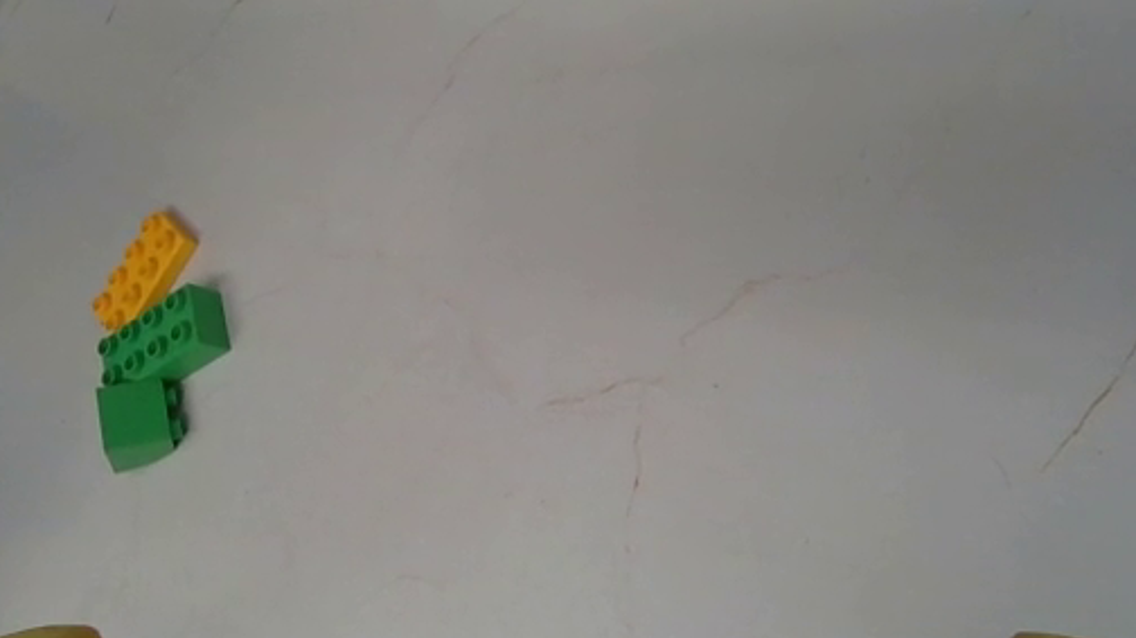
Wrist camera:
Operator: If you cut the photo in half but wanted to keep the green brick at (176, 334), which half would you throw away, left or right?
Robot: right
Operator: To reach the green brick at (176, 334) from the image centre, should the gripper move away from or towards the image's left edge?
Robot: towards
